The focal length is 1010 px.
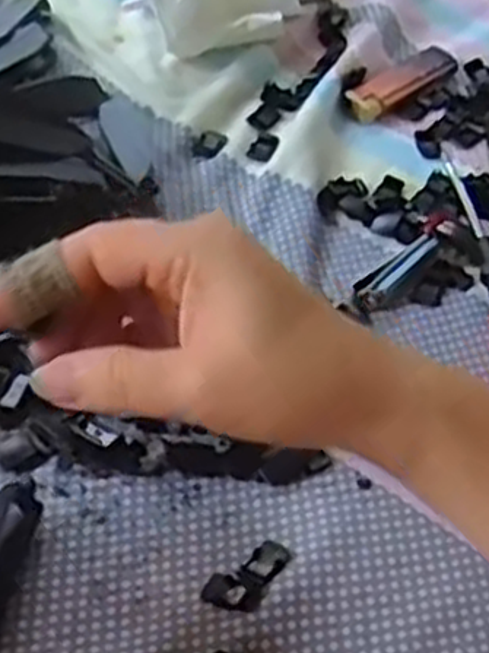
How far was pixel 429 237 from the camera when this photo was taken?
1.662 ft

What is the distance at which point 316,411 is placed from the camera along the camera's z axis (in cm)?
29.6

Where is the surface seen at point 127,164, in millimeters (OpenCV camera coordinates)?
(-57, -78, 519)

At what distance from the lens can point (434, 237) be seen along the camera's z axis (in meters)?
0.507

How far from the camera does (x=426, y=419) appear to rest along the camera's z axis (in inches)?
12.17

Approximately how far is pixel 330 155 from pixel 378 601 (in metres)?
0.264

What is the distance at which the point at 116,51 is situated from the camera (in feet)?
1.980

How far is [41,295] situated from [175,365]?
0.165 feet

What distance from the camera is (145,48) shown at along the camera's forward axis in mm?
605

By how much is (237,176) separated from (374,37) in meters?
0.146

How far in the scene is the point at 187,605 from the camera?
361mm

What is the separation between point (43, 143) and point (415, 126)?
210mm

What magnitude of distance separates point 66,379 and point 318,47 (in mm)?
379

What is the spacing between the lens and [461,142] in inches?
22.52

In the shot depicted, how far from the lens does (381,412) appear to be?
30.4 cm

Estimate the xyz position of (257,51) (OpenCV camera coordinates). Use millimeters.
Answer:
(8, -155, 605)

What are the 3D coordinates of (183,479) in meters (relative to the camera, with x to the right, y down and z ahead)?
(-0.025, 0.062, 0.402)

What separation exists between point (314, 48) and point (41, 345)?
1.182ft
